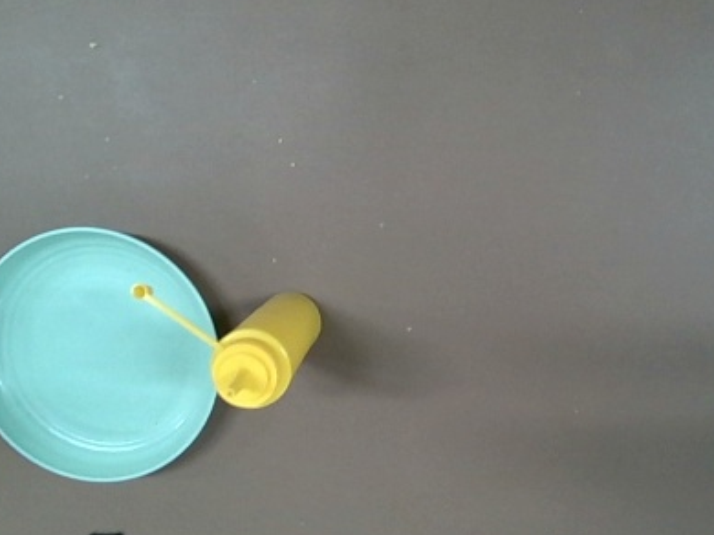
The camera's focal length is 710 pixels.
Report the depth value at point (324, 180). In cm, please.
In this image, the depth of point (324, 180) is roughly 53.3 centimeters.

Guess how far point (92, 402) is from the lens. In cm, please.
Looking through the camera, point (92, 402) is about 56.7 centimeters away.

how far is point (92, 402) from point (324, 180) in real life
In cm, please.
Point (92, 402) lies at a distance from point (324, 180) of about 25.6 centimeters.

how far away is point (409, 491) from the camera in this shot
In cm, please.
Point (409, 491) sits 55.6 centimeters from the camera.

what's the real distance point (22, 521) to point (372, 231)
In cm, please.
From point (22, 521) to point (372, 231) it is 38.2 centimeters.

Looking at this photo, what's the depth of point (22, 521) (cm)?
The camera is separated from point (22, 521) by 59.4 centimeters.

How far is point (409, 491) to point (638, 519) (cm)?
Straight-line distance, point (409, 491) to point (638, 519): 18.2 centimeters.

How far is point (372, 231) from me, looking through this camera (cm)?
The distance between the camera and point (372, 231) comes out to 53.4 centimeters.

